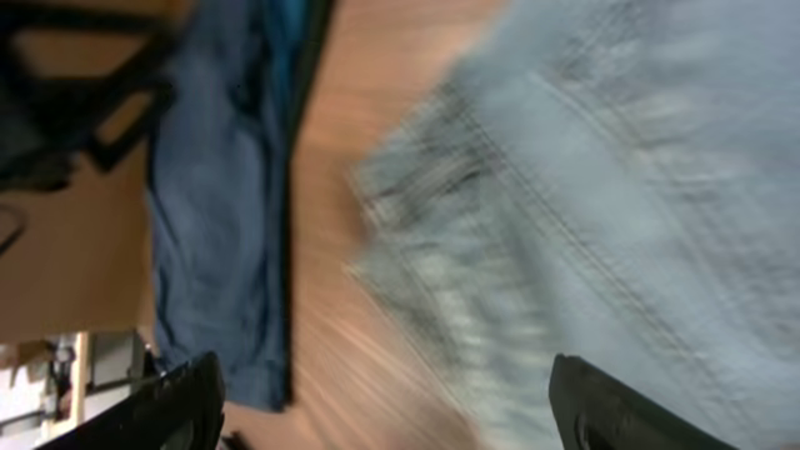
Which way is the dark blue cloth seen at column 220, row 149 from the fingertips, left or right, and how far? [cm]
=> Best guess: 18.3 cm to the left.
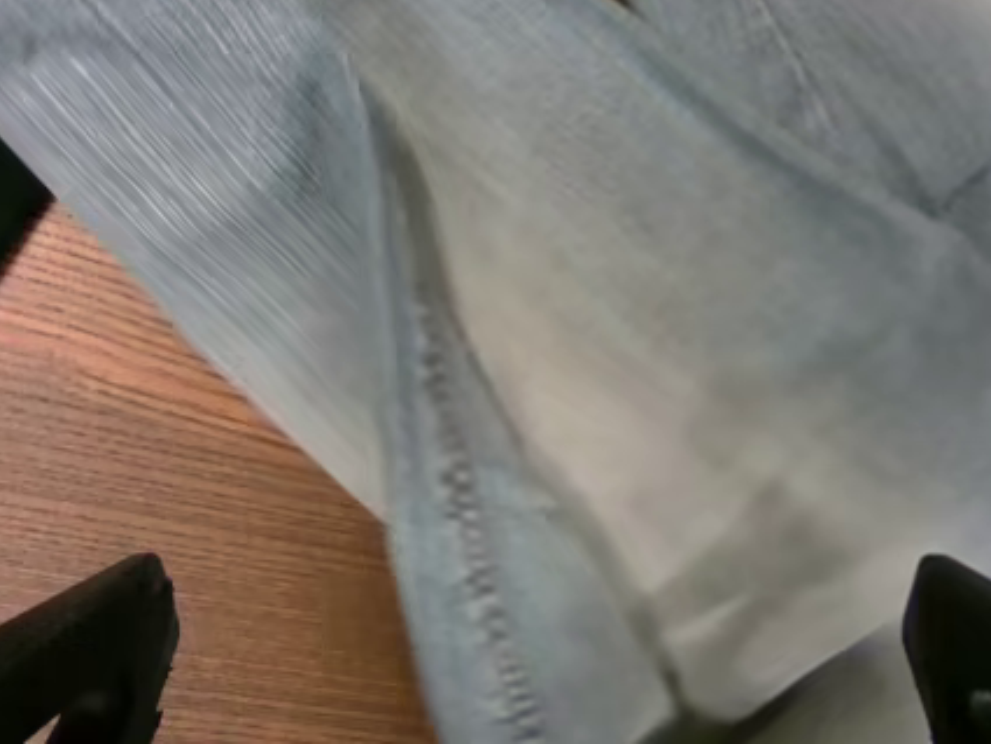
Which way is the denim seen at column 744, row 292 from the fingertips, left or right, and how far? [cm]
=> Best guess: 6.1 cm to the right.
